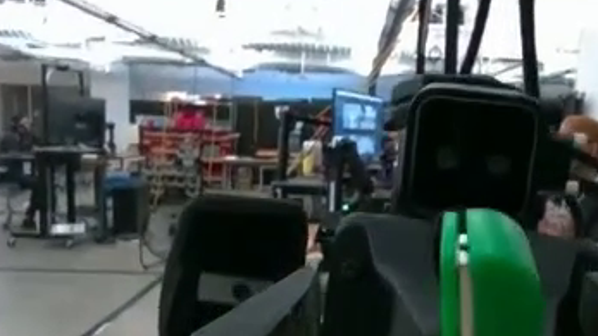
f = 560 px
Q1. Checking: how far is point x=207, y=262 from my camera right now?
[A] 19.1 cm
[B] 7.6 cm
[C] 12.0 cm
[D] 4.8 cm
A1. A

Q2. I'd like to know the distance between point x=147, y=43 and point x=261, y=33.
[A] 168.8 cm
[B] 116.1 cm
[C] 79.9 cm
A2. B

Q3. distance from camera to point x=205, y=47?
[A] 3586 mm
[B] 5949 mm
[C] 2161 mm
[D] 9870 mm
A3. B

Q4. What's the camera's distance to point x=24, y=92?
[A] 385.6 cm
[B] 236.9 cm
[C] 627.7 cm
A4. C

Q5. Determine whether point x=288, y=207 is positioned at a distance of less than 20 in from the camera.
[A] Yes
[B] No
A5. A

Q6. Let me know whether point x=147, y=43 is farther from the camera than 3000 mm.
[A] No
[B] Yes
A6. B

